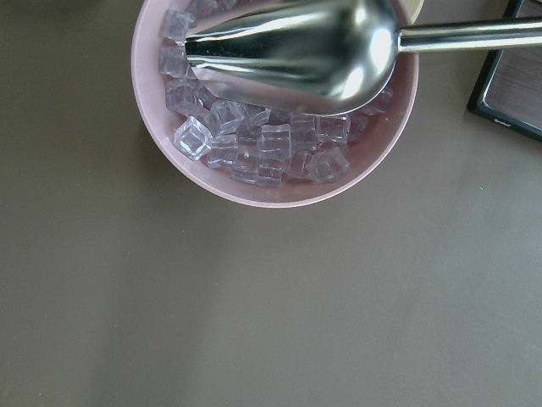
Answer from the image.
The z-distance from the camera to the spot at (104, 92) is 36.9 centimetres.
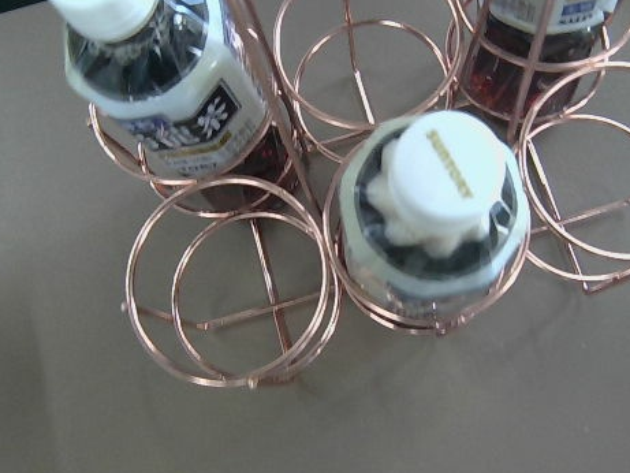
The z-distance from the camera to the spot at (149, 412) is 37.7 centimetres.
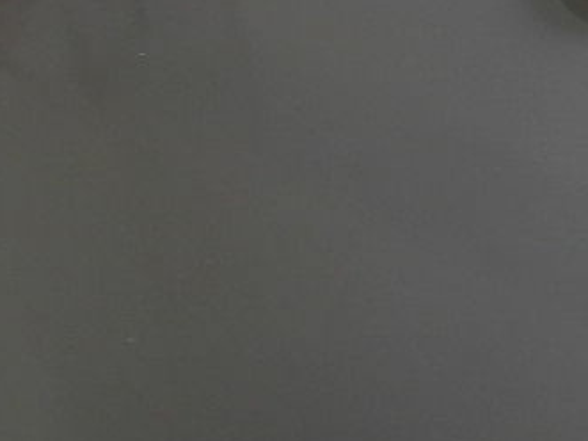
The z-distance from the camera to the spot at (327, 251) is 44.9 centimetres.
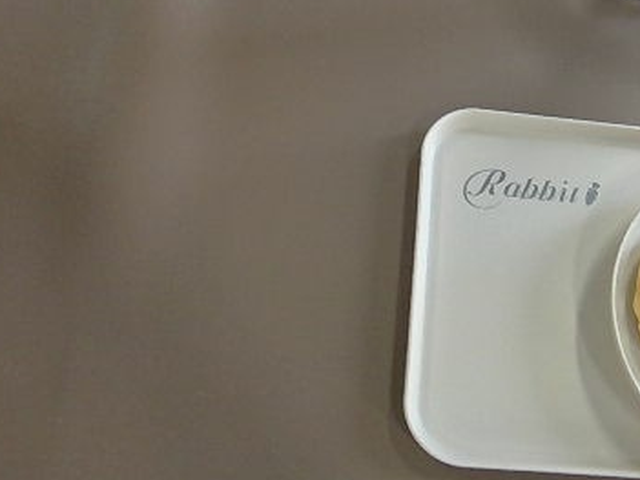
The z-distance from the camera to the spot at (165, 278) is 49.4 centimetres.
